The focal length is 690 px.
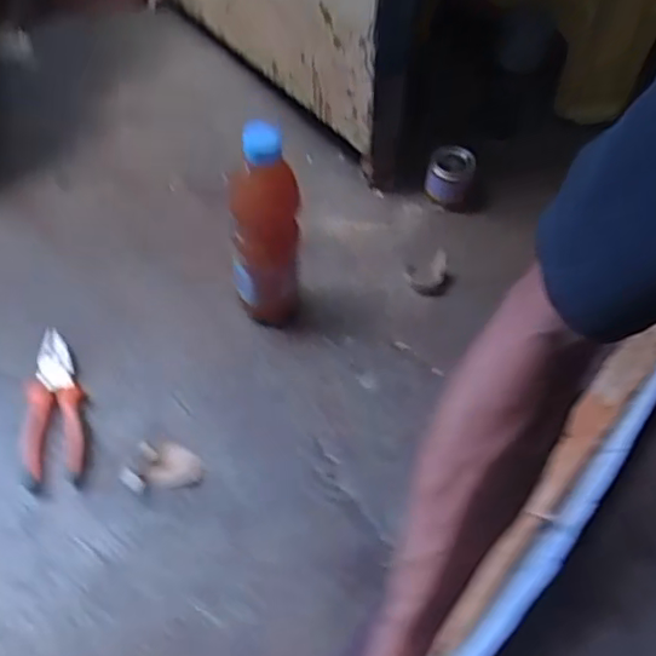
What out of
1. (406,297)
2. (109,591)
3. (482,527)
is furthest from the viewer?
(406,297)

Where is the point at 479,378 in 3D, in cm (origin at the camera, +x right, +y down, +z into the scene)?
(9.2, 3.1, 42.1)

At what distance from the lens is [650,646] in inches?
23.51

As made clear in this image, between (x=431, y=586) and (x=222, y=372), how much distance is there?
359 millimetres

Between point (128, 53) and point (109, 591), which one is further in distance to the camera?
point (128, 53)

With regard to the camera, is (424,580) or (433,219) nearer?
(424,580)

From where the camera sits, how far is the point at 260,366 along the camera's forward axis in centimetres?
73.0

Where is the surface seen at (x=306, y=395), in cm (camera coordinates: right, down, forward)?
(-2.2, 7.0, 71.7)

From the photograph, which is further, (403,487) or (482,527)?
(403,487)

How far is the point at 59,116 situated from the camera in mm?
998

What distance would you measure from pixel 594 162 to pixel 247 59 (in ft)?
2.240

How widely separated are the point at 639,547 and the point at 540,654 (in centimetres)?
13.5

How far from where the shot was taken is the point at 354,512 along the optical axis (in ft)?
2.149

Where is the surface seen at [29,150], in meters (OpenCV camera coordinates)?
(-0.444, -0.264, 1.031)

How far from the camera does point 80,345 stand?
0.736 m

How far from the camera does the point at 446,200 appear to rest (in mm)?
859

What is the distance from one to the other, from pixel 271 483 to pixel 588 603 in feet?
1.016

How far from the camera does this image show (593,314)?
381 mm

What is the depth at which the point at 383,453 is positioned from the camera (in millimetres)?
686

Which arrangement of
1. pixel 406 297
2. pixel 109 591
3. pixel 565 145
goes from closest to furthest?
1. pixel 109 591
2. pixel 406 297
3. pixel 565 145

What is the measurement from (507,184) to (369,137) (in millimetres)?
202

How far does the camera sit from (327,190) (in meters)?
0.881

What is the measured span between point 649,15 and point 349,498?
72.9 cm
